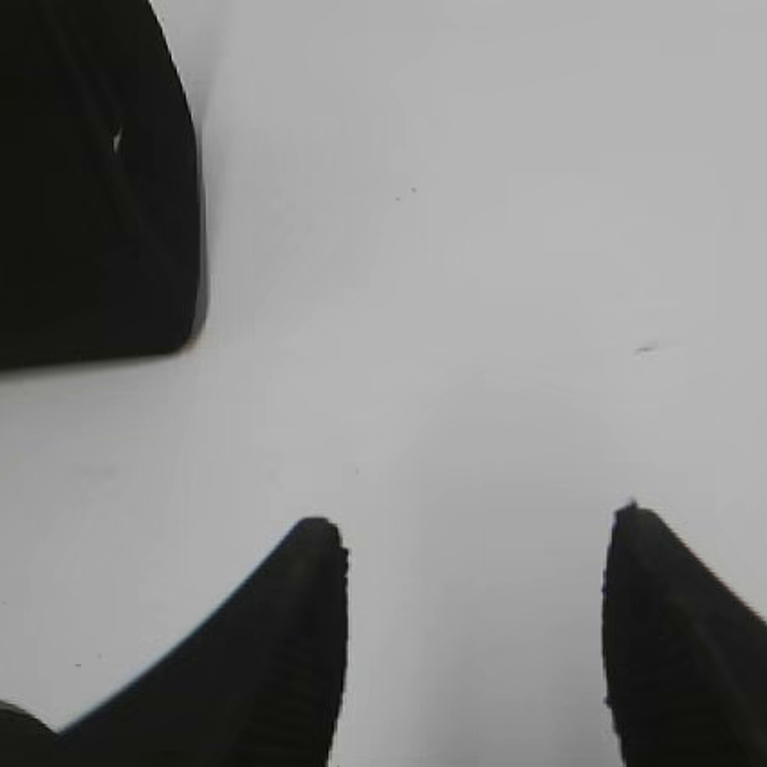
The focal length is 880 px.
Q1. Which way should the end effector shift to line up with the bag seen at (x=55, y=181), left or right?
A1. Left

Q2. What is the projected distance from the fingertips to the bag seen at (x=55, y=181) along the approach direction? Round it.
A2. 22 centimetres

